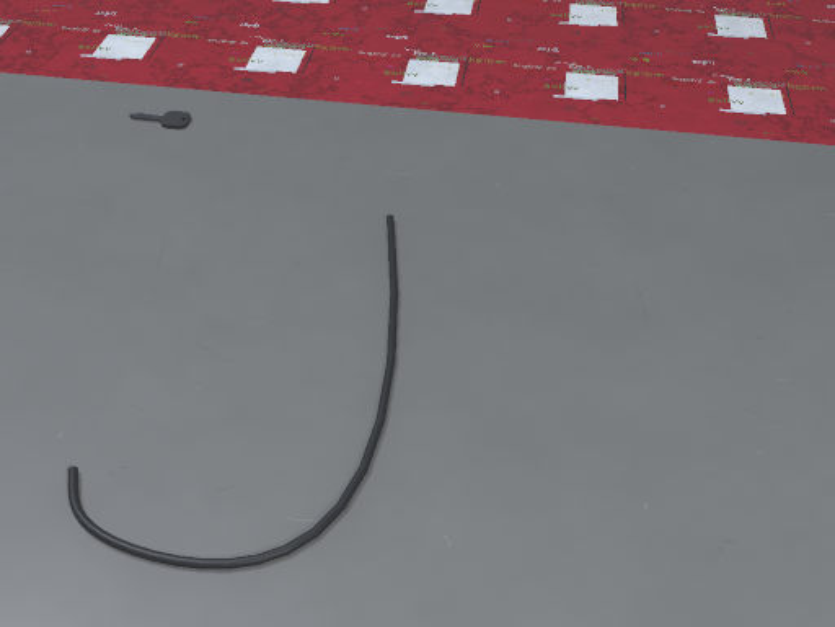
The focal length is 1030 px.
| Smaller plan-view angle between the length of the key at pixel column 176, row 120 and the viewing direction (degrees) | 82° |
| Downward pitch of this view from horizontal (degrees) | 42° |
